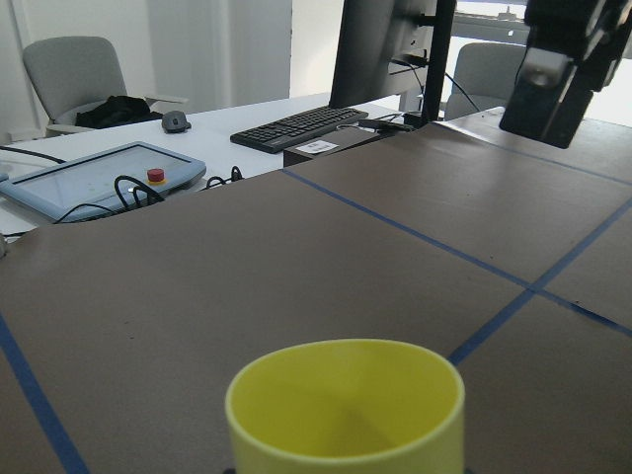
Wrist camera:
Is the spot at 41,434 nearer the camera than the spot at 102,138 is? Return JSON.
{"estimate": true}
Does the spot at 377,322 or the spot at 24,214 sit farther from the camera? Return JSON.
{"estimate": "spot at 24,214"}
Less than 8.5 in from the camera: is that where the spot at 9,269 is? Return JSON.
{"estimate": false}
Is the spot at 554,429 nearer the camera than the spot at 420,408 is? Return JSON.
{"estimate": false}
distance the spot at 9,269 and the spot at 420,408
Give it in inches. A rough figure will do. Return JSON.
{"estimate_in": 17}
Judging from the image, how far is the spot at 24,214 from the spot at 41,434 (inches)? A rough figure will do. Return JSON.
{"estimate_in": 22}
